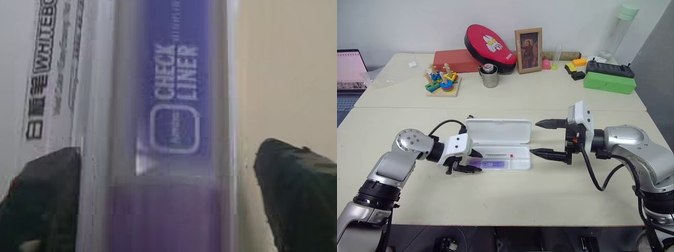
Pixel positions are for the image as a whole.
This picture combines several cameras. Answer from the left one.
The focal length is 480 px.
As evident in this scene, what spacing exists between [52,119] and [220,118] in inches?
1.55

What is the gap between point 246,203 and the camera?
0.12m

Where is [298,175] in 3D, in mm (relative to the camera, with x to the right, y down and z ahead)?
(23, 9, 88)

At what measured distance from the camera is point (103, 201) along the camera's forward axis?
0.11 metres

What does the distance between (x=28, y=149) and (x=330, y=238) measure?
6.9 cm

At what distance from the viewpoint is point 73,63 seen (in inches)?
4.53

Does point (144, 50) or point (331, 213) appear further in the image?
point (144, 50)

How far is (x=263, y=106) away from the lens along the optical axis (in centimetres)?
13.0

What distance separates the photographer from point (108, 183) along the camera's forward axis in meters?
0.11

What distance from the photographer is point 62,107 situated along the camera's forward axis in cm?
11.2

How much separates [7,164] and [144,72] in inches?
1.62

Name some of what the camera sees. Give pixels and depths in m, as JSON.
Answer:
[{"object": "flat lilac highlighter", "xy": [170, 192], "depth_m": 0.104}, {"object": "slim red-capped marker", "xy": [55, 27], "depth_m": 0.117}]

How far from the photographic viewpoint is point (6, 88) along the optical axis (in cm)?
12.3

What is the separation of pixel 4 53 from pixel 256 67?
0.07 meters

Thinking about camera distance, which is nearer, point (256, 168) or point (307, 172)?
point (307, 172)

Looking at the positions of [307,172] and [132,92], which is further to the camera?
[132,92]

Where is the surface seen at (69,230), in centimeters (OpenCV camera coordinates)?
(-1.8, 2.0, 8.9)

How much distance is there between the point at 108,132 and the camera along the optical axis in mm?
116
